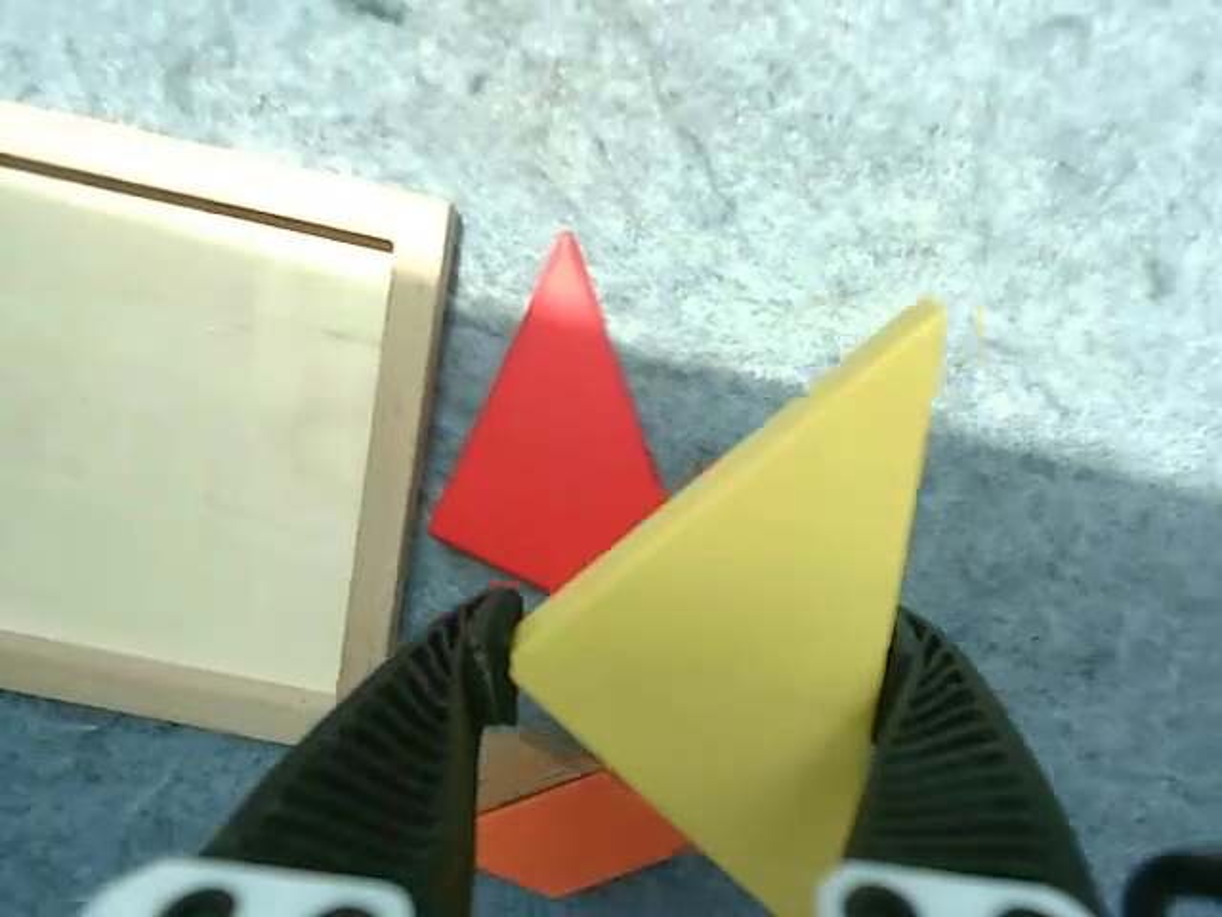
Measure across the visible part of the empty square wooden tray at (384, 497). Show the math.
Real span ≈ 11.9 cm
Edges: (142, 716), (233, 152)
Span in the image = √((233 − 142)² + (716 − 152)²) = 571 px
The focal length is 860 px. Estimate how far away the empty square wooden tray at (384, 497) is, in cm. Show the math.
Distance from the camera = focal length × real span ÷ span in the image = 860 × 11.9 ÷ 571 = 17.9 cm
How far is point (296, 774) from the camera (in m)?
0.086
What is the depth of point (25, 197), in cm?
16.8
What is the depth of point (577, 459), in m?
0.173
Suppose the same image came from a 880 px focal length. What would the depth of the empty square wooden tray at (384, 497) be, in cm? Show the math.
Distance from the camera = focal length × real span ÷ span in the image = 880 × 11.9 ÷ 571 = 18.3 cm
